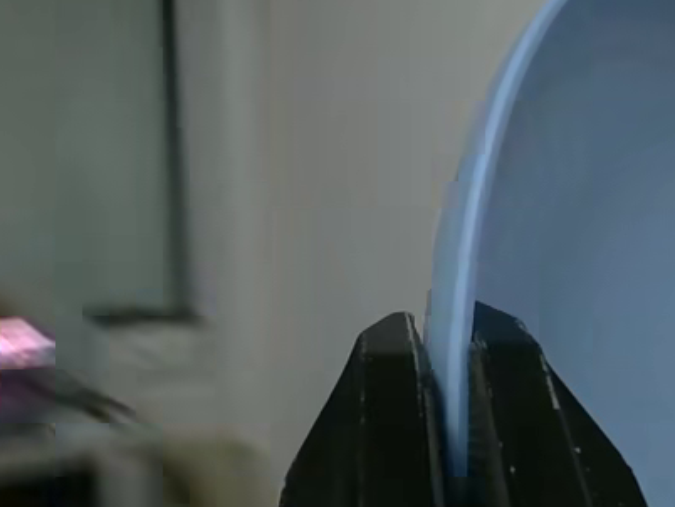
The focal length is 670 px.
Q1. What's the distance from my viewpoint to point [501, 393] (centimeters)?
A1. 6.9 centimeters.

Q2. What distance is point [504, 378] from the camera at (centimeters)?
A2. 7.0 centimeters.

Q3. Please tell me the depth of point [645, 42] as seen from the camera. Report lengths in centimeters.
A3. 13.3 centimeters.

Q4. Please identify which of point [467, 482] and point [581, 103] is nearest the camera.
A4. Point [467, 482].

Q5. camera to point [581, 450] distance pls
Report lengths in centimeters.
A5. 6.4 centimeters.

Q6. Camera-to-point [442, 469] range (centimeters)?
A6. 7.1 centimeters.

Q7. Kindly provide the distance between point [581, 103] and point [645, 42]. Report lengths in centimeters.
A7. 2.5 centimeters.

